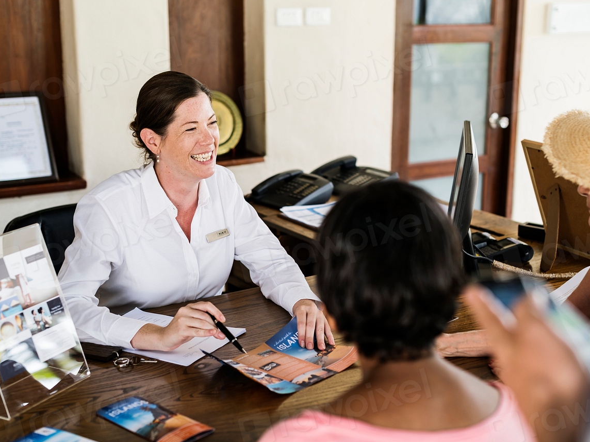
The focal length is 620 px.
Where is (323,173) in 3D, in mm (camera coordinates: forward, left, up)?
(3062, -138, 234)

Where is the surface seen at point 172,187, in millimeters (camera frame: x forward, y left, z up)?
(1930, 378, 103)

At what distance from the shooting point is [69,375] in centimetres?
131

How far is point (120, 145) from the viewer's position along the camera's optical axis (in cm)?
305

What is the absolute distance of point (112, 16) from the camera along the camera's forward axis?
2901 mm

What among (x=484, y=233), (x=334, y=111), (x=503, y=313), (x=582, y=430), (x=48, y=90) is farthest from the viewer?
(x=334, y=111)

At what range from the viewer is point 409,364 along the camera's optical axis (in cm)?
81

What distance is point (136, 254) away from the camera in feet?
5.96

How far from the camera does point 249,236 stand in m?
2.02

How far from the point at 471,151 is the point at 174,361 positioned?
35.0 inches

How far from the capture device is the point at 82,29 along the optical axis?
284cm

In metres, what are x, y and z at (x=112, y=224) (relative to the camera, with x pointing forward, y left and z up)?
(1.76, 0.51, -0.01)

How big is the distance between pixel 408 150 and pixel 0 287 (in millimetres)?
3158

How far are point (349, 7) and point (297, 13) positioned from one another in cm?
35

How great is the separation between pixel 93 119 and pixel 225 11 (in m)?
0.97

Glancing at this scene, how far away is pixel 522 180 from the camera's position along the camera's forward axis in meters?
4.40

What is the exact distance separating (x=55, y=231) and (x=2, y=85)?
4.11 ft

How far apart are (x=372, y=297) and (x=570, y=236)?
1528 mm

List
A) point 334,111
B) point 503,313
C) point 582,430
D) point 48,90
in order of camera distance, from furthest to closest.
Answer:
point 334,111 → point 48,90 → point 503,313 → point 582,430

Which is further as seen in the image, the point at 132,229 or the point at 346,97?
the point at 346,97

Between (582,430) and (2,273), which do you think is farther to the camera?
(2,273)

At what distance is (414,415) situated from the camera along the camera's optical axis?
28.7 inches

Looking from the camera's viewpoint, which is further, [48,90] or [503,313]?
[48,90]
